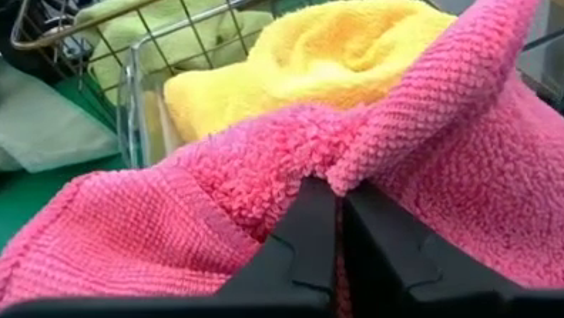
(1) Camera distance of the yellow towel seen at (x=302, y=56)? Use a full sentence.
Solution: The yellow towel seen at (x=302, y=56) lies at roughly 23.9 centimetres from the camera.
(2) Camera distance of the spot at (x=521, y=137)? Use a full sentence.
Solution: The spot at (x=521, y=137) lies at roughly 10.3 centimetres from the camera.
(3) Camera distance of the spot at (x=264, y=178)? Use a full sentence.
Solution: The spot at (x=264, y=178) lies at roughly 10.5 centimetres from the camera.
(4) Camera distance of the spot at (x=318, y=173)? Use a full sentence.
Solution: The spot at (x=318, y=173) lies at roughly 10.2 centimetres from the camera.
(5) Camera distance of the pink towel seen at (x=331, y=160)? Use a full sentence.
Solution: The pink towel seen at (x=331, y=160) lies at roughly 10.2 centimetres from the camera.
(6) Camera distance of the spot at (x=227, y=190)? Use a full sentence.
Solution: The spot at (x=227, y=190) lies at roughly 10.7 centimetres from the camera.
